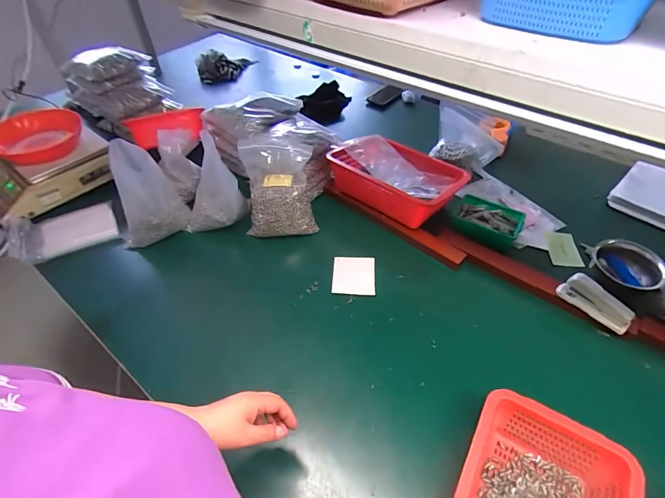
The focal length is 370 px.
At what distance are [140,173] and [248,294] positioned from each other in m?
0.376

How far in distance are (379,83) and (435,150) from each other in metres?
0.483

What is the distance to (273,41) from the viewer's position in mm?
716

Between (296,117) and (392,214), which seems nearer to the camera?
(392,214)

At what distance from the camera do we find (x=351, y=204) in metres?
1.008

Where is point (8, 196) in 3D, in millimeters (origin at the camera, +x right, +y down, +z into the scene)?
(-895, -145, 1022)

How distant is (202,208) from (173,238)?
0.127 m

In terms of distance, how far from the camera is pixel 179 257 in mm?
964

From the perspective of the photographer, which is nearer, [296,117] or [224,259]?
[224,259]

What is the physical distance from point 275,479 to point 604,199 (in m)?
0.986

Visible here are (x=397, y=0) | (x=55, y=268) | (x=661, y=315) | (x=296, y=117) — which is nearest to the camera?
(x=397, y=0)

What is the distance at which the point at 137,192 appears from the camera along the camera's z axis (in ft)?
2.846

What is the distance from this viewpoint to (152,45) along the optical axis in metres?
2.118

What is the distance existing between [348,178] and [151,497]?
2.724ft

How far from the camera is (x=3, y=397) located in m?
0.237

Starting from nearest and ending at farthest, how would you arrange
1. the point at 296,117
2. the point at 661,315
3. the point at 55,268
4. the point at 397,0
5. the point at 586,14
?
1. the point at 586,14
2. the point at 397,0
3. the point at 661,315
4. the point at 55,268
5. the point at 296,117

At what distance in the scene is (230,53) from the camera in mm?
1935

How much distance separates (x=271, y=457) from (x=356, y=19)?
69.6cm

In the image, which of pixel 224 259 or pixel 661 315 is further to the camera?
pixel 224 259

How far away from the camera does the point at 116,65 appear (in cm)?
140.6

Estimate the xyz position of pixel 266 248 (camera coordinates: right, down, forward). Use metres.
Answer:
(-0.170, -0.002, 0.954)

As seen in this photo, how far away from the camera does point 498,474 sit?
547mm

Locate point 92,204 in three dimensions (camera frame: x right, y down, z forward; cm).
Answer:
(-68.0, -12.6, 105.1)
